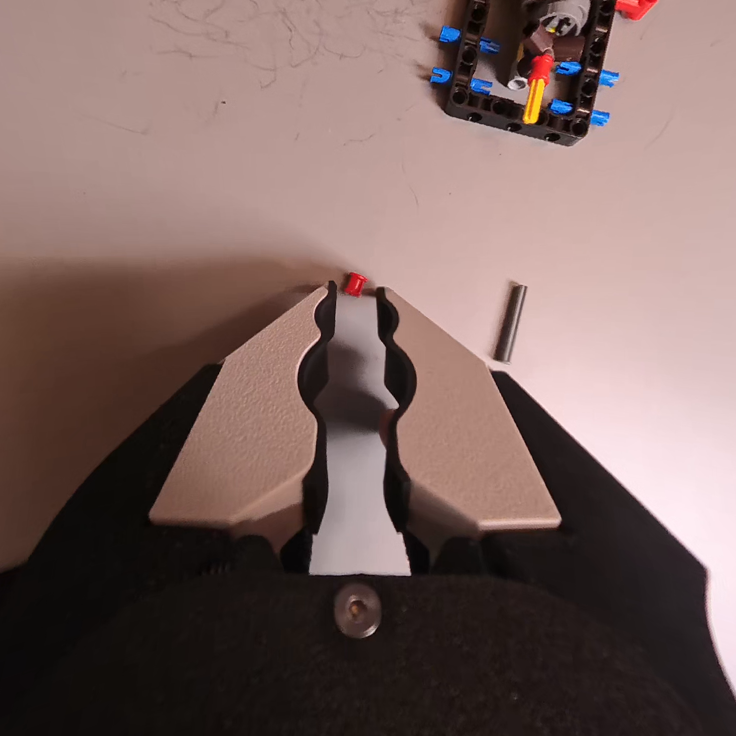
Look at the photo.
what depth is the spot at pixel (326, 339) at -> about 12.4 centimetres
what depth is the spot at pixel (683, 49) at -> about 15.7 centimetres
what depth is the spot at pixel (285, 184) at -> about 14.9 centimetres
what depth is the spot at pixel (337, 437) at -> about 16.0 centimetres
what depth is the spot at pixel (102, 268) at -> about 14.5 centimetres
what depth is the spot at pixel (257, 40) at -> about 14.2 centimetres
